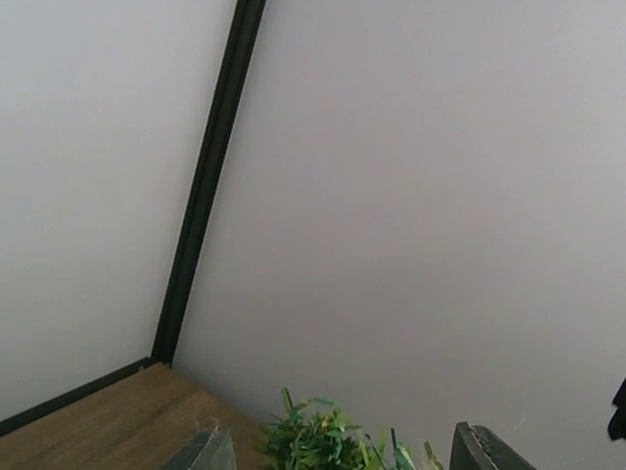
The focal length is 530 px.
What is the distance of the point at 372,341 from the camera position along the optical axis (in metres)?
0.785

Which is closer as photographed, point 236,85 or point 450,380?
point 450,380

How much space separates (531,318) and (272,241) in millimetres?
403

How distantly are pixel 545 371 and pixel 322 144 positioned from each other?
17.44 inches

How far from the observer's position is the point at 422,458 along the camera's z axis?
76.8 cm

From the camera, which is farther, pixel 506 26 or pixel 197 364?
pixel 197 364

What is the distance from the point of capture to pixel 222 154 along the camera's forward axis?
864mm

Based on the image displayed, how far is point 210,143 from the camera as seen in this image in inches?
33.49

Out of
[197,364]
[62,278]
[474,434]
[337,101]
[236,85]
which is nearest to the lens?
[474,434]

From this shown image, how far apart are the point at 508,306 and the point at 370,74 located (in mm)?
366

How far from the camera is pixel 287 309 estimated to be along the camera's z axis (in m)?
0.848

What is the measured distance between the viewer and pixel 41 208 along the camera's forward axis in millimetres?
641

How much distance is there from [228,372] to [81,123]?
1.571 feet

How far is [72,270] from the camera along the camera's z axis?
718mm

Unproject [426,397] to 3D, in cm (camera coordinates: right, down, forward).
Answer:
(16.6, 23.9, 75.3)

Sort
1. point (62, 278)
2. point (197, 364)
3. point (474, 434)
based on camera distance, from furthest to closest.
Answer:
point (197, 364)
point (62, 278)
point (474, 434)

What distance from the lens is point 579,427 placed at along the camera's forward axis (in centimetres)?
65.7

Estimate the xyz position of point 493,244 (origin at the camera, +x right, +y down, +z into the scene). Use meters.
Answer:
(0.239, 0.013, 0.686)

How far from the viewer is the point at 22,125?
0.581 metres

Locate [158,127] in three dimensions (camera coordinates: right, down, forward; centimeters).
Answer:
(-21.5, -14.9, 75.4)

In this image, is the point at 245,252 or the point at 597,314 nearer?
the point at 597,314

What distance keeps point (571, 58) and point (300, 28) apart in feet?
1.219

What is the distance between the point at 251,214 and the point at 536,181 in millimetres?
434
